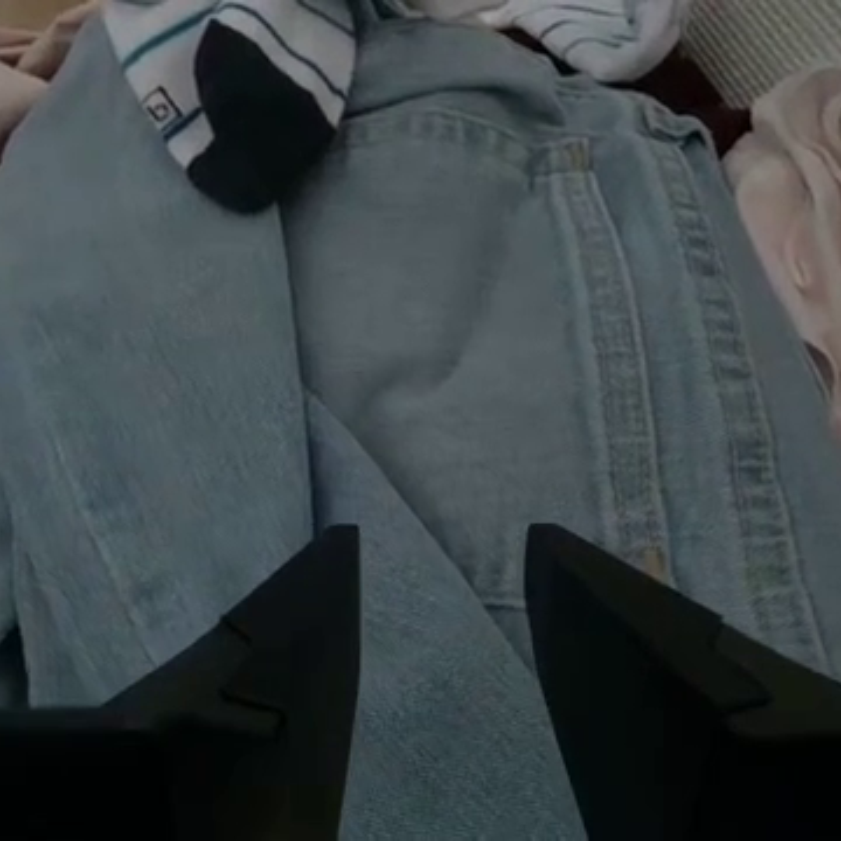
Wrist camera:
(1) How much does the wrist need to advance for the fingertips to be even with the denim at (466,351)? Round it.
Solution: 10 cm
